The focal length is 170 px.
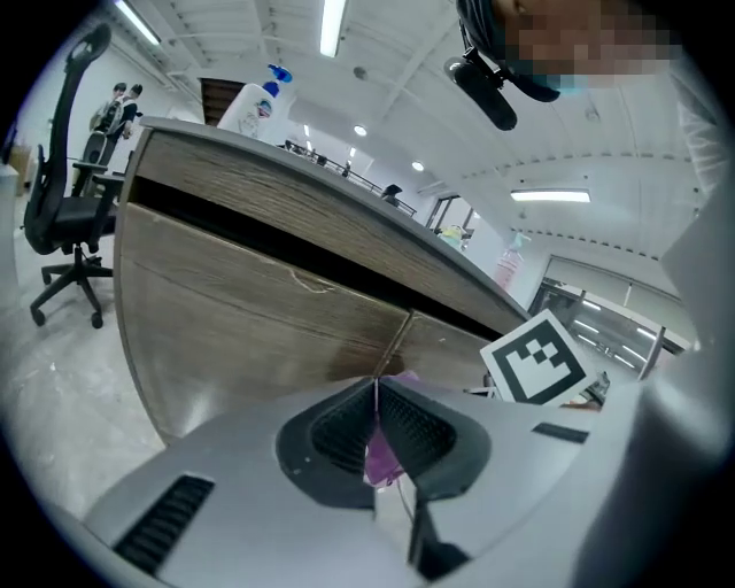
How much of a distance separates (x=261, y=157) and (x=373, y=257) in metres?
0.140

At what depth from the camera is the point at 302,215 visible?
0.142 m

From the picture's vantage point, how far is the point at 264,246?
0.485 ft

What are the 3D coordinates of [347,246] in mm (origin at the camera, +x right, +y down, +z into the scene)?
(-21, -44, 162)

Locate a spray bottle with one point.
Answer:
(258, 103)

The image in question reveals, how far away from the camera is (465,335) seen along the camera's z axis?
0.262 m

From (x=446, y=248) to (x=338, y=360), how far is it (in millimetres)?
187

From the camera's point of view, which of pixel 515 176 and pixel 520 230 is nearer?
pixel 515 176

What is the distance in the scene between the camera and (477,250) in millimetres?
4108

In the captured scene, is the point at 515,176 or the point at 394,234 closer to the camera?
the point at 394,234

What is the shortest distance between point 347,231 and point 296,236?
4.7cm

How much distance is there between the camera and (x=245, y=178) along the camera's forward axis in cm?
11.6

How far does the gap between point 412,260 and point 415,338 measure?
11.0 cm

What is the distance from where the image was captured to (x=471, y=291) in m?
0.224

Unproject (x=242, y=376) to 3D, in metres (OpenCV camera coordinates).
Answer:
(-0.162, 0.107, 0.181)

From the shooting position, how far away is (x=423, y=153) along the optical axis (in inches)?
100.29

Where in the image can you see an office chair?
[70,231]

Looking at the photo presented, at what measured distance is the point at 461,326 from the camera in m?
0.255

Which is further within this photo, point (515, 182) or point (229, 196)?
point (515, 182)

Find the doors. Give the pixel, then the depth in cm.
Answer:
(254, 323), 16.5 cm
